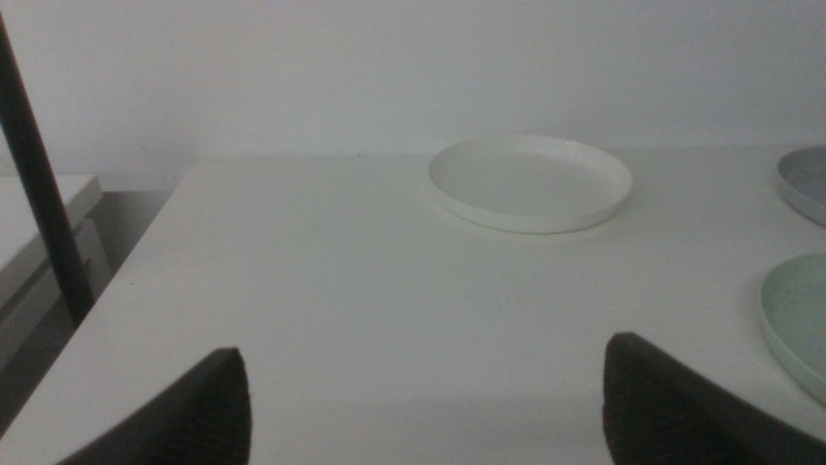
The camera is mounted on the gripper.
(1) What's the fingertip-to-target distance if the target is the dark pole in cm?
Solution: 39.1
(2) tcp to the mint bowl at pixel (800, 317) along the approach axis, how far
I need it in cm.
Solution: 22.9
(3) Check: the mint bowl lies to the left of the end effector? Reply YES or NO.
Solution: NO.
